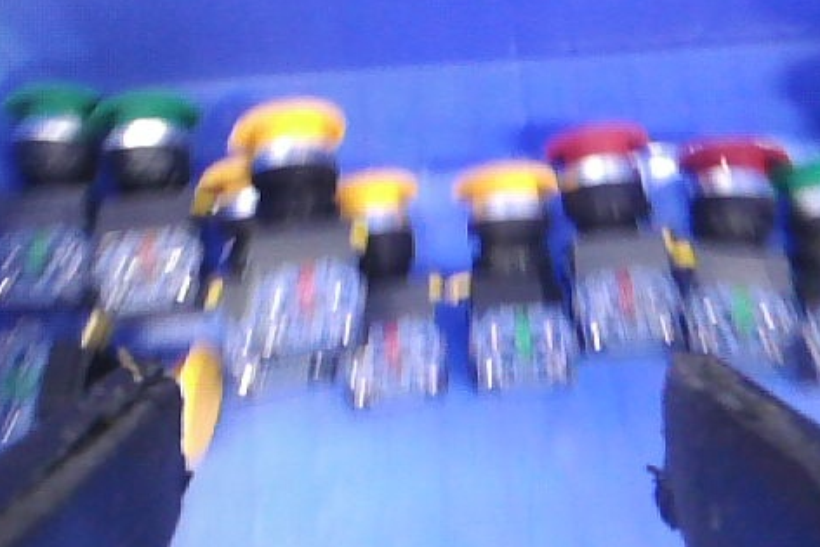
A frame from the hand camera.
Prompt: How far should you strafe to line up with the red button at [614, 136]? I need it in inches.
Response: Should be 3 in to the right.

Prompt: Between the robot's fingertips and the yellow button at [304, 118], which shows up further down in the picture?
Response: In the picture, the robot's fingertips appear further down.

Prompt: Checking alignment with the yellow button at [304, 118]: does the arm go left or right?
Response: Confirmed: left.

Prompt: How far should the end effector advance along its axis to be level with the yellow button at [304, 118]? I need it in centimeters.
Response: 17 cm or so.

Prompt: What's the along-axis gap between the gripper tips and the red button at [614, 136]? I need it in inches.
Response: Roughly 7 in ahead of the tips.

